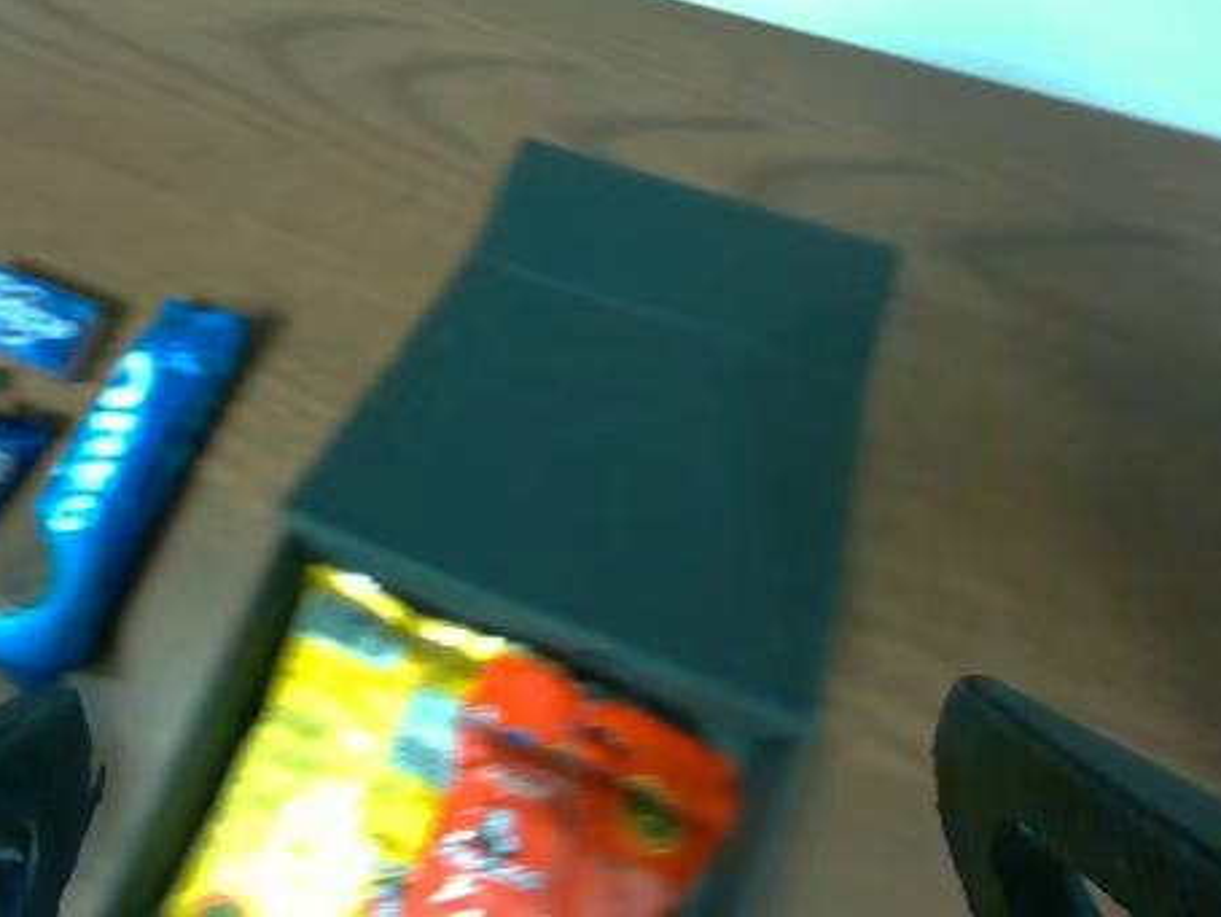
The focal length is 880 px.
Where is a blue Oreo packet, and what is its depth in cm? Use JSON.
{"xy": [9, 310], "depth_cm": 42.2}
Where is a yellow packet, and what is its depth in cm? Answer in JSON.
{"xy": [321, 824], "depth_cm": 31.8}
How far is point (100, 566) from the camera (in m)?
0.365
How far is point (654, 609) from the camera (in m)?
0.307
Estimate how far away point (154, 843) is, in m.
0.303
